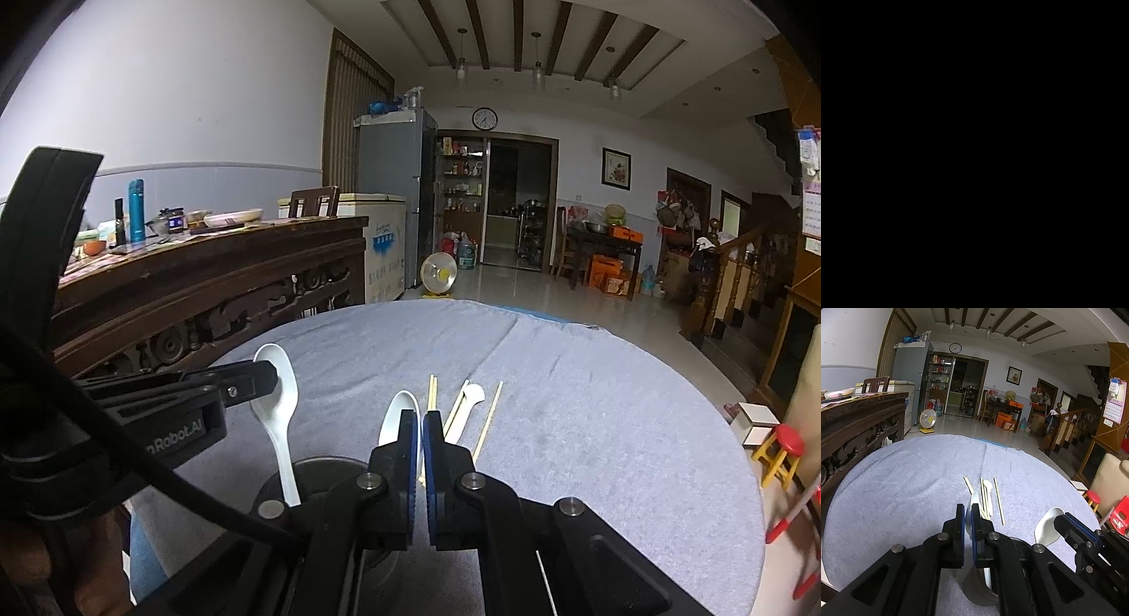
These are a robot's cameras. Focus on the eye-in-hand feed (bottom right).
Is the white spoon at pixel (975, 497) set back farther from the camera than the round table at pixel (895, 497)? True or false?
false

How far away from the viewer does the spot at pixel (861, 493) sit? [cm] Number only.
27.6

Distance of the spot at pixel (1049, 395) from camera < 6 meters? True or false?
true

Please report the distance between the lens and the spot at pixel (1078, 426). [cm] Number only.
289.9

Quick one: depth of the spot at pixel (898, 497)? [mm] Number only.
310

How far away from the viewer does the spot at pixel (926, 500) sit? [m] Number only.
0.329

